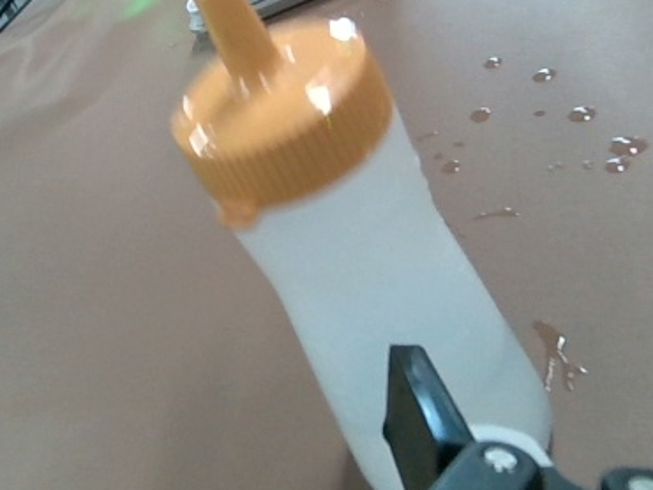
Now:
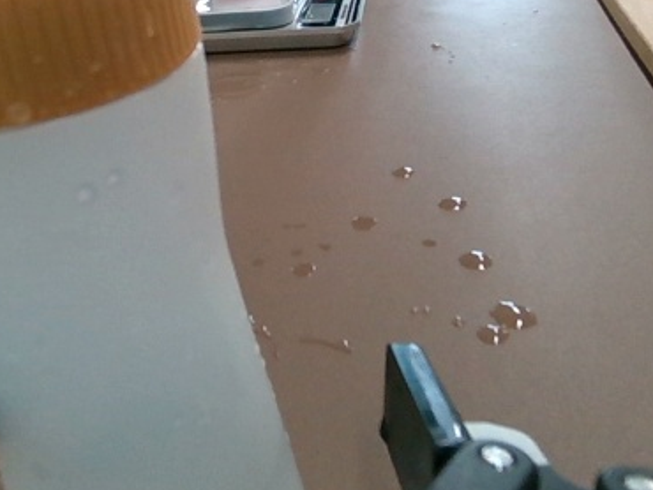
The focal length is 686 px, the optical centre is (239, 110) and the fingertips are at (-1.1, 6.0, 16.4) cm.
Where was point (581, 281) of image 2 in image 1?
out of view
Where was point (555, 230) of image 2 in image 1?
[635, 68]
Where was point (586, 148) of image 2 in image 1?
out of view
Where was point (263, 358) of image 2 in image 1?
[458, 244]
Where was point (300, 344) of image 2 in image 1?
[475, 221]
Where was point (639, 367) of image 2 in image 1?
out of view
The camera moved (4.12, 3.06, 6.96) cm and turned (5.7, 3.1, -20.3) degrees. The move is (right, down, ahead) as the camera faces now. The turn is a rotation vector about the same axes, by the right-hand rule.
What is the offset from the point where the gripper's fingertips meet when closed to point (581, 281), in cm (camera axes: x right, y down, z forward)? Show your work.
Same point in image 1: out of view, so can't triangulate
Depth by eye ≈ 25.4 cm
Right of the camera ≈ 12.8 cm
Down from the camera ≈ 6.4 cm
Offset = (right, down, depth) − fingertips = (12.8, 6.4, 25.4) − (-1.1, 6.0, 16.4) = (13.9, 0.4, 9.0) cm
Between the fingers? no
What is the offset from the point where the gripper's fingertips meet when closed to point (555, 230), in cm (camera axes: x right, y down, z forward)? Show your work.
Same point in image 1: (635, 68)
Lens distortion: small
Corrected for the turn = (635, 68) rotated by (-5.7, -3.1, 20.3) degrees = (569, 266)
Disparity in y = 266 − 230 = 36 px
Pixels from centre = 266 − 110 = 156 px
Depth = (focal length × move down − pixels from centre × move ahead) / disparity = (686 × 3.06 − 156 × 6.96) / 36 = (2099.16 − 1085.76) / 36 = 1013.4 / 36 = 28.1 cm
Right of the camera ≈ 13.1 cm
Down from the camera ≈ 4.9 cm
Offset = (right, down, depth) − fingertips = (13.1, 4.9, 28.1) − (-1.1, 6.0, 16.4) = (14.2, -1.1, 11.7) cm
Between the fingers? no
